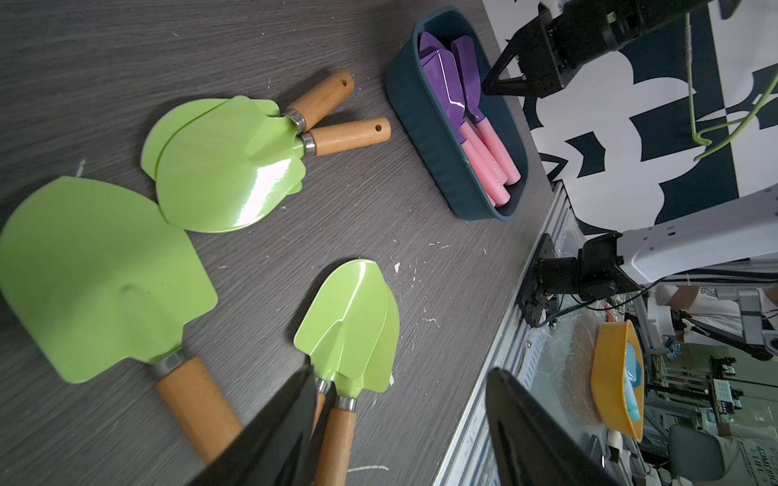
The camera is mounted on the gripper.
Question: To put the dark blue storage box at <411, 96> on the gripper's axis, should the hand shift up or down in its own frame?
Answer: up

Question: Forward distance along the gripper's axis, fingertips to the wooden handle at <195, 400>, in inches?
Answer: approximately 1.4 in

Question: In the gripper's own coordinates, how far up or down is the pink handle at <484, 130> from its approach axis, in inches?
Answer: 1.5 in up

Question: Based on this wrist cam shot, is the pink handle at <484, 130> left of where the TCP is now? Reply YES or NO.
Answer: NO

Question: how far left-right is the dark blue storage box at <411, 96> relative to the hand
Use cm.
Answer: 1.7 cm to the right

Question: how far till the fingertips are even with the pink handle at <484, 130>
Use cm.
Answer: approximately 33.1 cm

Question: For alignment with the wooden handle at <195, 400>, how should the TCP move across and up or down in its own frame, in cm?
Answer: 11.3 cm to the left, then 6.0 cm down

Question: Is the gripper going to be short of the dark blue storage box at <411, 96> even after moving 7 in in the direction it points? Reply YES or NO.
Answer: YES

